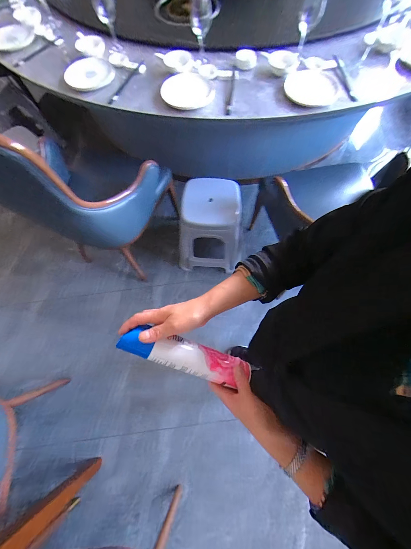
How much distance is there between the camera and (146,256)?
4.847 feet

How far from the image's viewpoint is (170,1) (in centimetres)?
91.5

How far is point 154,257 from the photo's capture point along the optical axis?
1496 mm

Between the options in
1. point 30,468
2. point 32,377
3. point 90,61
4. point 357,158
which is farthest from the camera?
point 357,158

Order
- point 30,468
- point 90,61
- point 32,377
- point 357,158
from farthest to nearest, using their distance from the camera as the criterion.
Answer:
point 357,158
point 32,377
point 30,468
point 90,61

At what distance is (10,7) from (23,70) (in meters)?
0.469

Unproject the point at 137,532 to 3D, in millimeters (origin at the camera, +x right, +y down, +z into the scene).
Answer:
(-317, 1192, 1014)

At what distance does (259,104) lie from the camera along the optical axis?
84.6 cm

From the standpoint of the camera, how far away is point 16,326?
1356mm

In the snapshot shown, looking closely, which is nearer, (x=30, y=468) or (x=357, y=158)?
(x=30, y=468)

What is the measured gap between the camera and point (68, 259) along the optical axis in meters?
1.511

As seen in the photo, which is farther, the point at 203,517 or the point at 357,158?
the point at 357,158

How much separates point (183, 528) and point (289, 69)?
6.732 feet

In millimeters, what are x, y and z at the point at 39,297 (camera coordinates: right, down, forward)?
(-1062, 146, 1401)

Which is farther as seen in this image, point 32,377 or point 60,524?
point 32,377

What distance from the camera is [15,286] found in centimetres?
145.0

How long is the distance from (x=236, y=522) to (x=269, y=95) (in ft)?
6.203

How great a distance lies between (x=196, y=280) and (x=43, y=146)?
3.390 feet

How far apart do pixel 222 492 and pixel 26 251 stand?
1.883 m

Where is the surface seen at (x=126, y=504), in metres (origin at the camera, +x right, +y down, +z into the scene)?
(-0.381, 1.115, 1.062)

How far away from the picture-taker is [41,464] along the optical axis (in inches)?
43.33

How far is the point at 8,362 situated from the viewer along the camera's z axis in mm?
1286

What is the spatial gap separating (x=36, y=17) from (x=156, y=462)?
7.424ft
